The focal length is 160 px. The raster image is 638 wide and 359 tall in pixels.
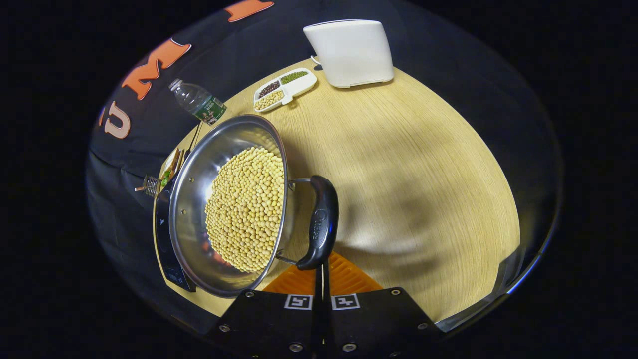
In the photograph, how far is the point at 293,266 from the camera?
106 millimetres

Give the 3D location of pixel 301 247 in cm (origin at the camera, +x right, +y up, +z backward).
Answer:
(-2.1, -8.5, -17.2)

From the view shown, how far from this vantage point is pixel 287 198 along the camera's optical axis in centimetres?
12.0

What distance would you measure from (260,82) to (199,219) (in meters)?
0.512

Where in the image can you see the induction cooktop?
[167,249]

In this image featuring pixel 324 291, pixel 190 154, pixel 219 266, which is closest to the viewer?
pixel 324 291

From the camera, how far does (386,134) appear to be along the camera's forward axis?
186mm

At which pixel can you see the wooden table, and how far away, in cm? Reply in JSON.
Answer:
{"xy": [408, 164], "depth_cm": 16.2}

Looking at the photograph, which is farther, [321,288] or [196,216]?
[196,216]

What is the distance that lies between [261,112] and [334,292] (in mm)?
375

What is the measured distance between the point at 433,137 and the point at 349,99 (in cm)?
15.3

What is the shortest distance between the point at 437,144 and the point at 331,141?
0.145 metres

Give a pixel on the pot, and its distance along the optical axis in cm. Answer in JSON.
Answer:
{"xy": [234, 209], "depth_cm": 21.6}

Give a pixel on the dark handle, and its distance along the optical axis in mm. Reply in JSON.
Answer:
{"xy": [319, 224], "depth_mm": 97}

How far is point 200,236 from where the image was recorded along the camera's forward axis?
8.53 inches

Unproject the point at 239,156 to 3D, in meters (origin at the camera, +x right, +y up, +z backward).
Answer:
(-0.140, 0.053, -0.248)

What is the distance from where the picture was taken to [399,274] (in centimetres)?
12.3

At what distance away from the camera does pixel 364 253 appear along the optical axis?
0.146 m

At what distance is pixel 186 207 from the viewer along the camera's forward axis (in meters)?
0.225

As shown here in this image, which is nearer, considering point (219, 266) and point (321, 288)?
point (321, 288)

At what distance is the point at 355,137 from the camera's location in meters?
0.200
